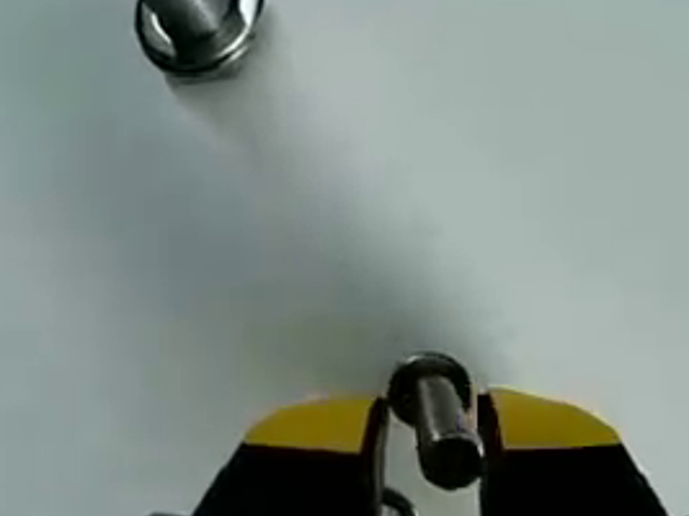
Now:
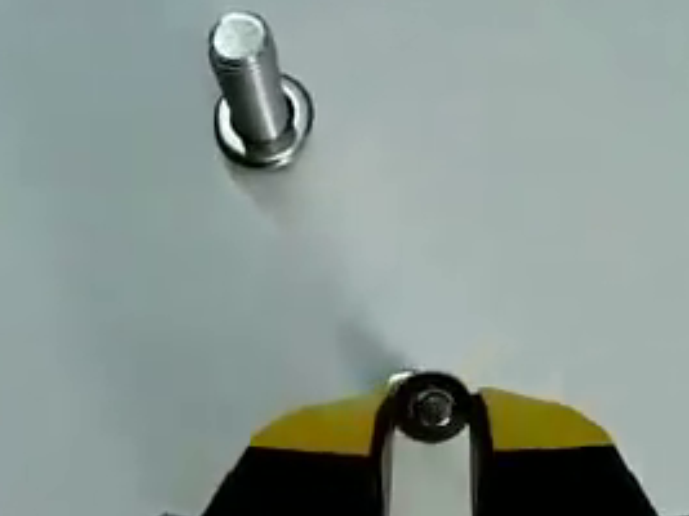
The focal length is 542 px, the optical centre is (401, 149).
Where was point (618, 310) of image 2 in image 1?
[683, 216]
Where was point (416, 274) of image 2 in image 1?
[415, 188]
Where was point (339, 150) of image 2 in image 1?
[302, 43]
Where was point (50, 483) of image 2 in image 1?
[23, 485]
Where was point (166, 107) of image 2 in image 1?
[92, 19]
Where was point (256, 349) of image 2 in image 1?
[219, 307]
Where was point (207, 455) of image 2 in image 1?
[179, 443]
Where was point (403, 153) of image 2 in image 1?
[385, 30]
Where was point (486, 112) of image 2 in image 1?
out of view
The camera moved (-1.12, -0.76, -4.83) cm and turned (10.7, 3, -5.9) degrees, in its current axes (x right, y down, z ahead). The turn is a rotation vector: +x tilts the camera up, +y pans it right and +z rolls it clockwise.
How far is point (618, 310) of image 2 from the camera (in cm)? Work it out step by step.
Match in image 1: (683, 216)
Lens distortion: too large to triangulate
Estimated depth ≈ 18.4 cm
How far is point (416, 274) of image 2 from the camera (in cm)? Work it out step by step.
Match in image 1: (415, 188)
Lens distortion: small
With the camera's turn undone = (415, 188) rotated by (-10.7, -3, 5.9) degrees = (377, 292)
Disparity in x = 377 - 416 = -39 px
Pixels from centre = 377 - 401 = -24 px
Depth = (focal length * move right - pixels from centre * move ahead) / disparity = (542 * (-1.12) - (-24) * (-4.83)) / (-39) = (-607.04 - 115.92) / (-39) = -722.96 / (-39) = 18.5 cm
